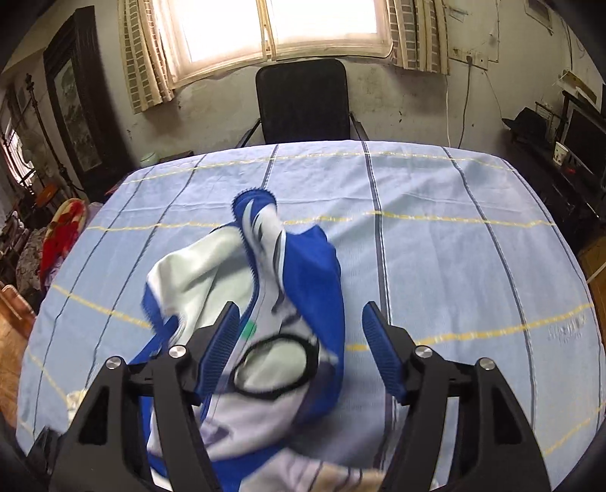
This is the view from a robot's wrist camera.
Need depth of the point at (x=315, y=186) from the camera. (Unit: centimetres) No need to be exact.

32 centimetres

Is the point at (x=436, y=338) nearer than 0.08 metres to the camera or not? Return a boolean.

false

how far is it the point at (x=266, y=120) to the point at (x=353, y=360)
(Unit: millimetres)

1114 millimetres

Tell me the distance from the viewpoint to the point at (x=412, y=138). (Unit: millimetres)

1016 millimetres

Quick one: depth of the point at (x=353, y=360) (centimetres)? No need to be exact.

17 centimetres

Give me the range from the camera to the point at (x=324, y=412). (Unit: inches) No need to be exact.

5 inches

